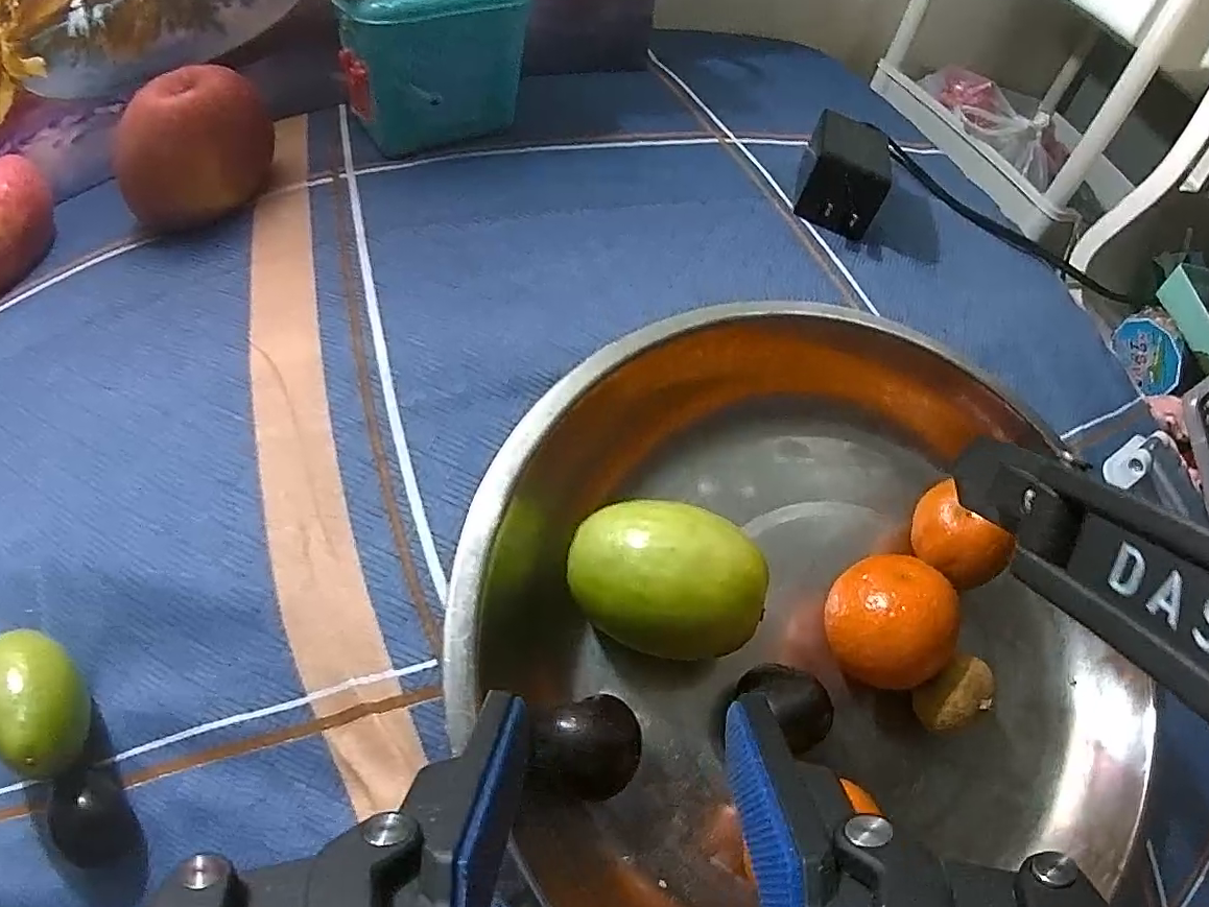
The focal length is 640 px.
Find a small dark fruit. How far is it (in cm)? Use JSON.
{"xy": [588, 744], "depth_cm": 14.2}
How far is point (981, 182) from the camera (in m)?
0.387
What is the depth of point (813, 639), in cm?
18.5
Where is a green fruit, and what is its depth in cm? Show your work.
Location: (669, 579)
Endpoints: (568, 558), (763, 600)
Apparent size = √((763 - 568)² + (600 - 558)²) = 199 px
True size ≈ 4.8 cm
Distance = focal length × true size / apparent size = 640 × 4.8 / 199 = 15.4 cm
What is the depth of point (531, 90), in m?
0.291
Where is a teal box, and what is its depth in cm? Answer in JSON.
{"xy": [431, 47], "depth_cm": 20.4}
